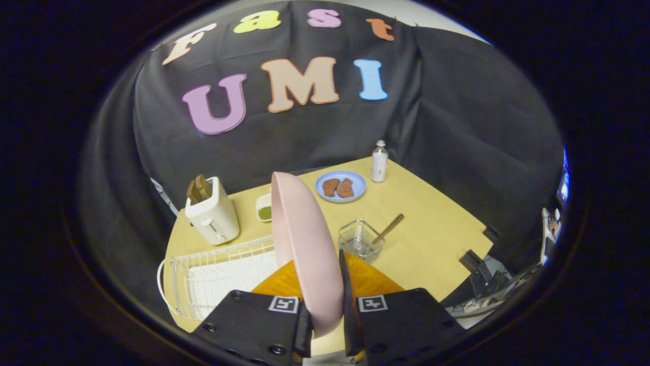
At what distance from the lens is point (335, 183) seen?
70.4 cm

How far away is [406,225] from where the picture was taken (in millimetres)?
486

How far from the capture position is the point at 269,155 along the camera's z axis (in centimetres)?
79.4

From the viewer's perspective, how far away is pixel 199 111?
1.577 feet

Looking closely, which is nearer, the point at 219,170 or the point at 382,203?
the point at 382,203

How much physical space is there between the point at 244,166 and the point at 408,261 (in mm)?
833

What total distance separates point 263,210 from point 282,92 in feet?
1.983

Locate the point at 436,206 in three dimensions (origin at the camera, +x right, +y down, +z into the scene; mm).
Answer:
(415, 73, 549)

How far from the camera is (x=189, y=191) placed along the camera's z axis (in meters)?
0.368

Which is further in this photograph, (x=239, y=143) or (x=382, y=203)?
(x=239, y=143)

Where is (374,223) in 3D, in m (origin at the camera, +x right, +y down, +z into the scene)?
(0.143, 0.126, 0.511)

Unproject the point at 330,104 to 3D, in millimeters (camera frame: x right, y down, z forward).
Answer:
(7, -501, 758)

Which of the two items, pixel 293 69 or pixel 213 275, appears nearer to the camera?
pixel 213 275

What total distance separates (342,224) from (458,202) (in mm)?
955

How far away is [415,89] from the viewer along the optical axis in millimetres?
836

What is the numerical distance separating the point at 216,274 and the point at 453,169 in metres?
1.360

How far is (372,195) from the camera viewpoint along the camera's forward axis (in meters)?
0.644

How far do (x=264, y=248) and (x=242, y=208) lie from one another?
27.9 centimetres

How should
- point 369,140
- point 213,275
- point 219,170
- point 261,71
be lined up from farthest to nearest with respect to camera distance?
point 369,140
point 219,170
point 261,71
point 213,275

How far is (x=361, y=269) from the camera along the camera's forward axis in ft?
0.339

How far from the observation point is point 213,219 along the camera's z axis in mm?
369

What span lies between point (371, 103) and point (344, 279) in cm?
100.1

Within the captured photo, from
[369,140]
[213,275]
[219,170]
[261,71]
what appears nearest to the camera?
[213,275]
